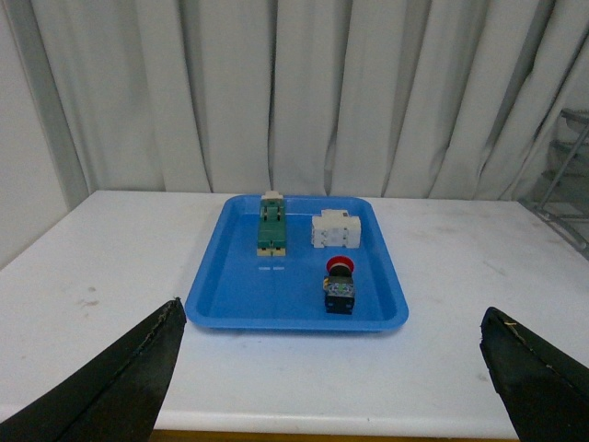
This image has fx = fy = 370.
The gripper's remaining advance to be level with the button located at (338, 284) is 29 cm.
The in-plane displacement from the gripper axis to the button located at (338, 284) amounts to 5 cm to the right and 23 cm down.
